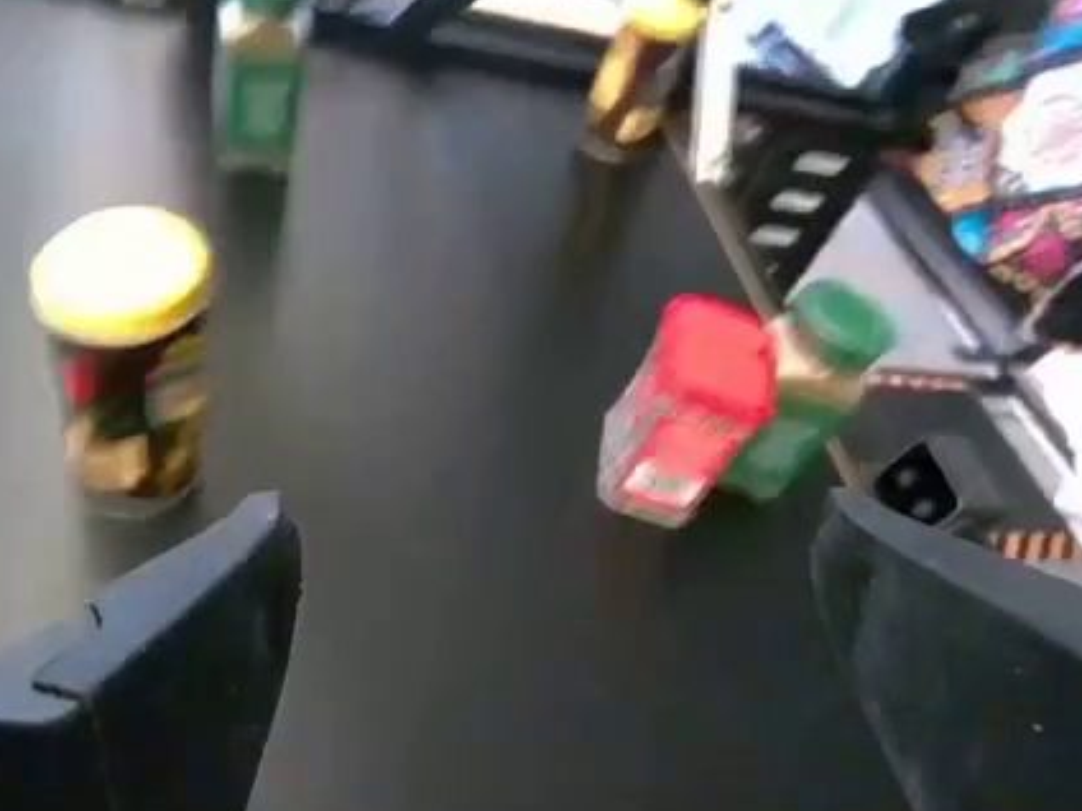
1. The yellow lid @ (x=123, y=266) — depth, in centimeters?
Roughly 24.7 centimeters from the viewpoint.
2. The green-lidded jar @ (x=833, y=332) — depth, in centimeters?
Roughly 33.9 centimeters from the viewpoint.
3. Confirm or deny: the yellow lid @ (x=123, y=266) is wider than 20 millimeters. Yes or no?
yes
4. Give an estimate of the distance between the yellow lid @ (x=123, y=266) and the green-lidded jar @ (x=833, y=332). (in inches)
Close to 10.6 inches.
